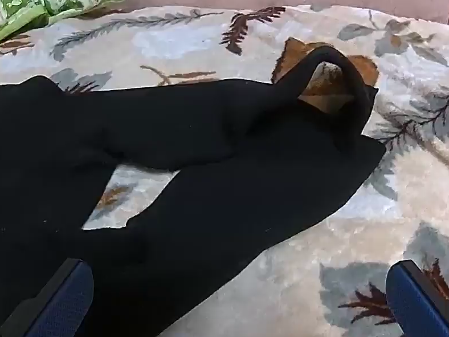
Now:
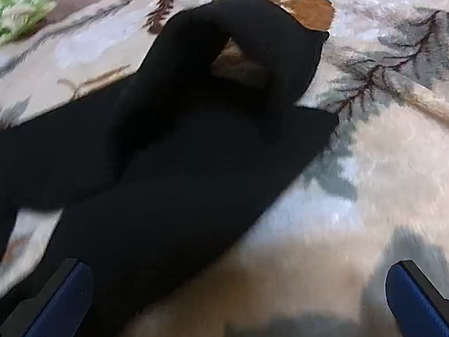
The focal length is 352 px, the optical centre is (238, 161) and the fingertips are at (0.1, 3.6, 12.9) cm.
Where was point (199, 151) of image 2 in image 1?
[294, 149]
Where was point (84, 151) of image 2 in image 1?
[196, 129]
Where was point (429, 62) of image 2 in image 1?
[444, 125]
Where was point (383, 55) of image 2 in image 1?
[412, 113]
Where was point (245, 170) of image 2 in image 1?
[329, 168]
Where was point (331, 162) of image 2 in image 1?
[380, 176]
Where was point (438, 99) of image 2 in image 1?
out of view
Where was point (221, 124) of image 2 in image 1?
[308, 134]
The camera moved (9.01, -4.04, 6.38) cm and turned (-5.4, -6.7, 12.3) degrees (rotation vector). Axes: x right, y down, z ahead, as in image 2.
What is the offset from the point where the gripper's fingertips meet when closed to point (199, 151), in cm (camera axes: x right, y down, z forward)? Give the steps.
Match in image 1: (294, 149)
Lens distortion: small
With the camera's turn undone = (294, 149) rotated by (5.4, 6.7, -12.3) degrees = (330, 98)
Shift in x = 330 - 199 = 131 px
Pixels from centre = 330 - 238 = 92 px
Depth = (focal length * move right - pixels from centre * move ahead) / shift = (352 * 9.01 - 92 * 6.38) / 131 = (3171.52 - 586.96) / 131 = 2584.56 / 131 = 19.7 cm
Right of the camera = (x - centre x) * depth / focal length = (199 - 238) * 19.7 / 352 = -2.2 cm
Down from the camera = (y - centre y) * depth / focal length = (151 - 161) * 19.7 / 352 = -0.6 cm
Offset = (right, down, depth) - fingertips = (-2.2, -0.6, 19.7) - (0.1, 3.6, 12.9) = (-2.3, -4.2, 6.8) cm
Would the fingertips close on that exact spot? no
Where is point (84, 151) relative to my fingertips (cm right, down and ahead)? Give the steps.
Match in image 1: (196, 129)
Lens distortion: too large to triangulate
Estimated depth ≈ 21.0 cm
Right of the camera ≈ -9.9 cm
Down from the camera ≈ -0.6 cm
Offset = (right, down, depth) - fingertips = (-9.9, -0.6, 21.0) - (0.1, 3.6, 12.9) = (-10.0, -4.2, 8.1) cm
Would the fingertips close on that exact spot? no
